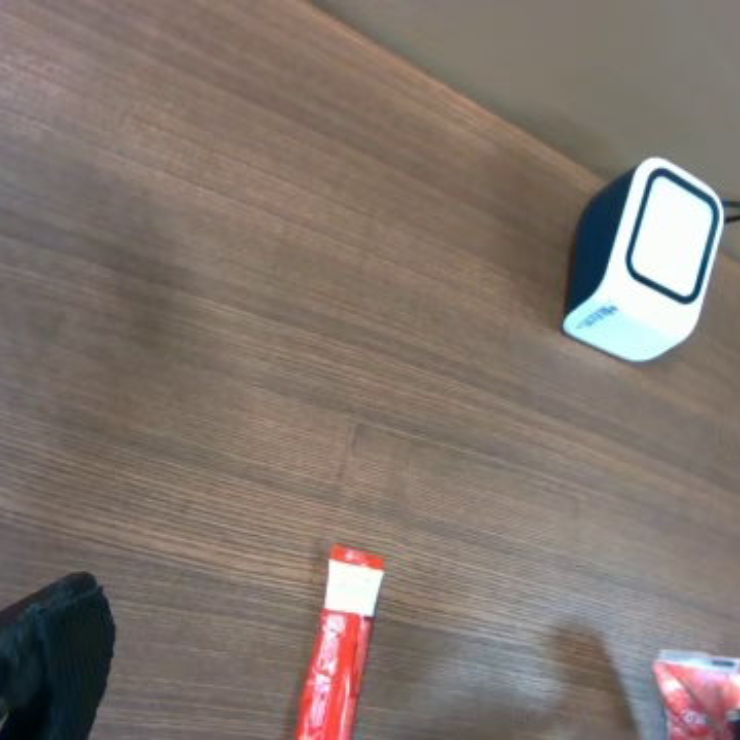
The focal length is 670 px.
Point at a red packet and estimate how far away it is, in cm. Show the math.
Pixel: (327, 708)
Edge pixels: (317, 641), (367, 651)
Size in the image = √((367 - 317)² + (651 - 641)²) = 51 px
Physical size ≈ 2.8 cm
Depth = focal length × physical size / size in the image = 670 × 2.8 / 51 = 36.8 cm
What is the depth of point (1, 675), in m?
0.073
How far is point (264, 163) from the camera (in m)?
0.414
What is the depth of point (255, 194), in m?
0.405
